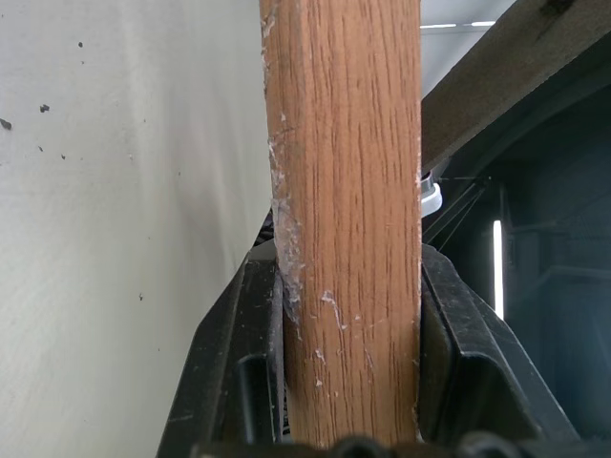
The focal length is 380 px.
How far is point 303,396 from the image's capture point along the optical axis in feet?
0.241

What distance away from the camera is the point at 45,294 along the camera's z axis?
0.138 m

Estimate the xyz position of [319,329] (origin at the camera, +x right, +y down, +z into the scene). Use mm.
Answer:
(2, 18, 68)

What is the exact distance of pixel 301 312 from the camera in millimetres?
69

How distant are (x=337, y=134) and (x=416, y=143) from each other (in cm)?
1.4

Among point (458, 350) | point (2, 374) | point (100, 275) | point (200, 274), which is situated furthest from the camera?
point (200, 274)

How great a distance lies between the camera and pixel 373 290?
0.222 ft

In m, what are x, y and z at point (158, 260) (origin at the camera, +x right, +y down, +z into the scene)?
(-0.085, 0.018, 0.219)

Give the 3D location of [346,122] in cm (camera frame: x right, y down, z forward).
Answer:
(0.7, -1.9, 6.5)

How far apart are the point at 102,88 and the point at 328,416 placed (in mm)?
169

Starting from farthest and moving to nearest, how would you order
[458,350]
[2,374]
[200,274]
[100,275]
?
[200,274]
[100,275]
[2,374]
[458,350]

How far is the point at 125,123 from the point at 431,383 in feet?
0.599

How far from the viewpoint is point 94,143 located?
0.164 meters

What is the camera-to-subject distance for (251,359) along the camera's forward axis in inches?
2.37

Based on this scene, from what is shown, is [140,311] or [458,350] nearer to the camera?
[458,350]

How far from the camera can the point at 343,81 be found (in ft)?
0.211

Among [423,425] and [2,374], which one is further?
[2,374]

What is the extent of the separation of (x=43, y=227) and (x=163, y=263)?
0.300 feet

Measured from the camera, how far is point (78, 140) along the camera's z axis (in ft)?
0.505

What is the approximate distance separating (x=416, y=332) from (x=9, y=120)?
0.460ft

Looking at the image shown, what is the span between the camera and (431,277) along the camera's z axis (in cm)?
7.6

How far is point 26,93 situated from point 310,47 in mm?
118
